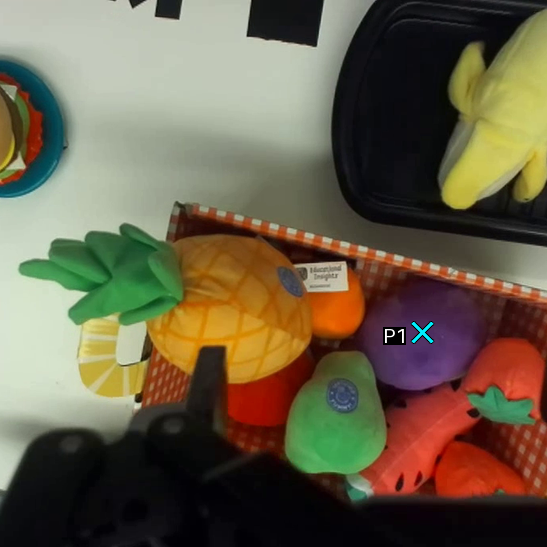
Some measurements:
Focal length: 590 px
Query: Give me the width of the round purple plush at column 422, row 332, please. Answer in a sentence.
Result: The physical width of the round purple plush at column 422, row 332 comes out to 8.4 cm.
